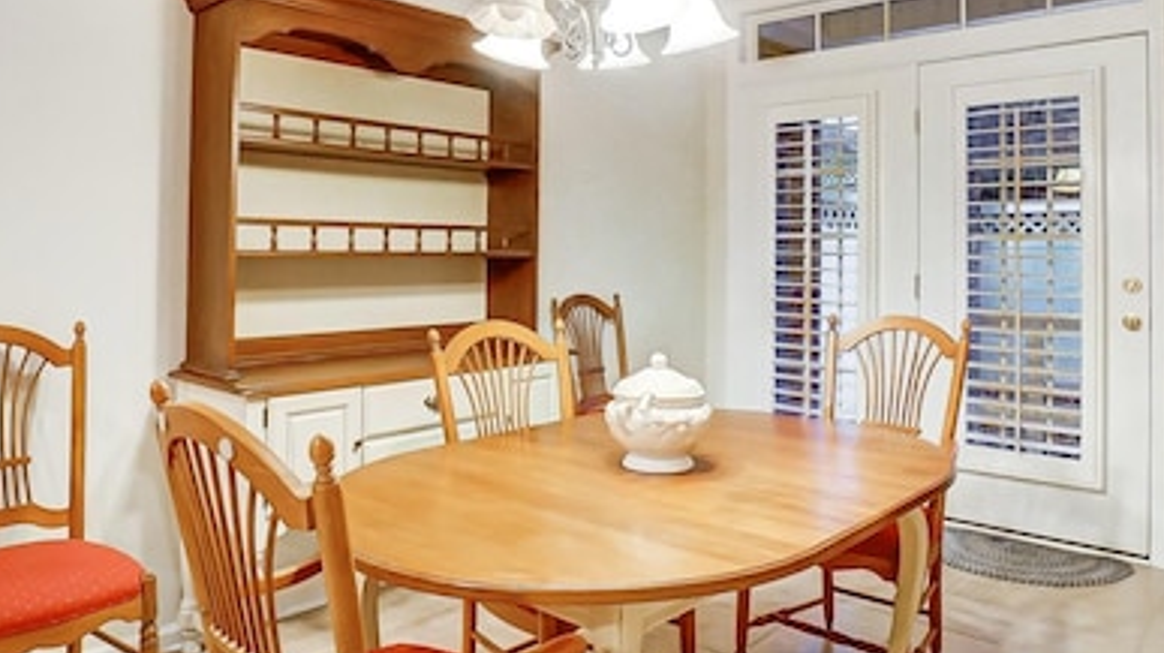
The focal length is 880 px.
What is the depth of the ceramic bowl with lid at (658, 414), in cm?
177.9
